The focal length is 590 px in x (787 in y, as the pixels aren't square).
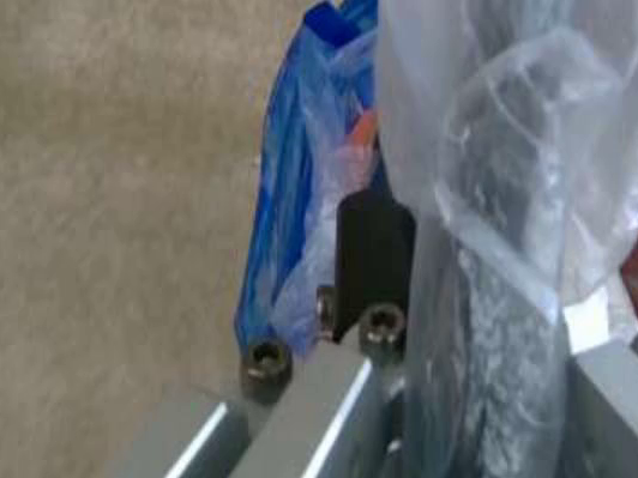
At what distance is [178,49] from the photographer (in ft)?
1.754

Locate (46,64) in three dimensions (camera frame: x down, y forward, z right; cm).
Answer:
(-10.9, 49.3, -22.4)

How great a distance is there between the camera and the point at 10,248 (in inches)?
17.54

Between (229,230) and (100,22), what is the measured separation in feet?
0.599

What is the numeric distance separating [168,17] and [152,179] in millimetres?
126

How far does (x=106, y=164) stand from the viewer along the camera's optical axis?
0.484m

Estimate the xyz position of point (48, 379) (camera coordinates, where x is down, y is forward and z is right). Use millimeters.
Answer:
(73, 429, -188)

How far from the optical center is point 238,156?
52.2cm

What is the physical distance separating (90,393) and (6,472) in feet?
0.198

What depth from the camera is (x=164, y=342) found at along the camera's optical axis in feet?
1.509

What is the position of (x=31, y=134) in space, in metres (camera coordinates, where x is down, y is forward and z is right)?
(-0.062, 0.473, -0.225)

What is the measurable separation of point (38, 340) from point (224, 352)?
5.13 inches

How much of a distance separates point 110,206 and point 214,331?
0.111 m

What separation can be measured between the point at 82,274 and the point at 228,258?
0.110 m

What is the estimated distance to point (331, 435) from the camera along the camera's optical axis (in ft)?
0.264

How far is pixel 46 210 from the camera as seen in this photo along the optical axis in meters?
0.460

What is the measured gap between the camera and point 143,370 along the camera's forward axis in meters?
0.451

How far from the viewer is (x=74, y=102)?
1.611ft
